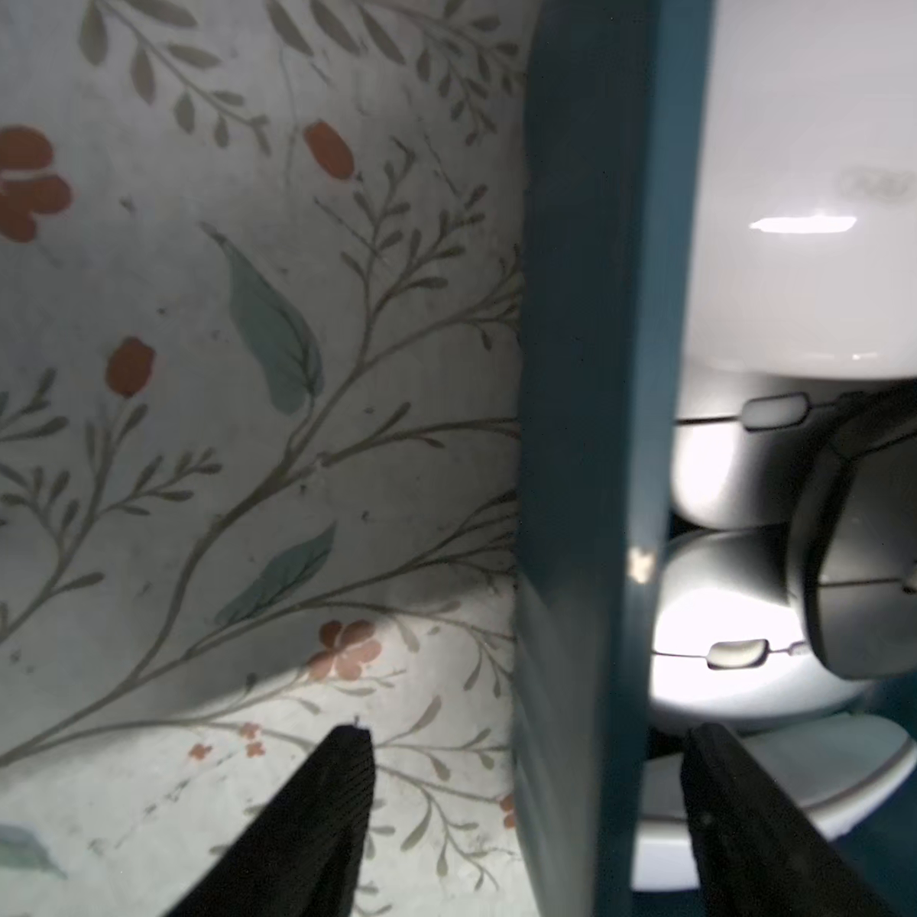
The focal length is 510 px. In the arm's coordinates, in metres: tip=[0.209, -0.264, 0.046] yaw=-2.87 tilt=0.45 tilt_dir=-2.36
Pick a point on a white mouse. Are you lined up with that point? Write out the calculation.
White mouse: at (738, 673)
Spot straight below the gripper: (467, 646)
Offset right in the picture ≈ 0.061 m
Offset up in the picture ≈ -0.008 m
Picture right, in the arm's axes = (cos(yaw), sin(yaw)) = (cos(-2.87), sin(-2.87)) = (-0.963, -0.268)
Picture up, in the arm's axes = (-sin(yaw), cos(yaw)) = (0.268, -0.963)
Move = offset right × picture right + offset up × picture up = 0.061 × (-0.963, -0.268) + (-0.008) × (0.268, -0.963) = (-0.061, -0.009) m
Goal = tip + move = (0.209, -0.264) + (-0.061, -0.009) = (0.148, -0.273) m
Distance to move = √((-0.061)² + (-0.009)²) = 0.062 m
Lined up (within 0.02 m)? 0.062 ≥ 0.02, so no
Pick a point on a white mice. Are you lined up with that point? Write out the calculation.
White mice: at (840, 762)
Spot straight below the gripper: (467, 646)
Offset right in the picture ≈ 0.084 m
Offset up in the picture ≈ -0.029 m
Picture right, in the arm's axes = (cos(yaw), sin(yaw)) = (cos(-2.87), sin(-2.87)) = (-0.963, -0.268)
Picture up, in the arm's axes = (-sin(yaw), cos(yaw)) = (0.268, -0.963)
Move = offset right × picture right + offset up × picture up = 0.084 × (-0.963, -0.268) + (-0.029) × (0.268, -0.963) = (-0.089, 0.005) m
Goal = tip + move = (0.209, -0.264) + (-0.089, 0.005) = (0.120, -0.259) m
Distance to move = √((-0.089)² + 0.005²) = 0.089 m
Lined up (within 0.02 m)? 0.089 ≥ 0.02, so no
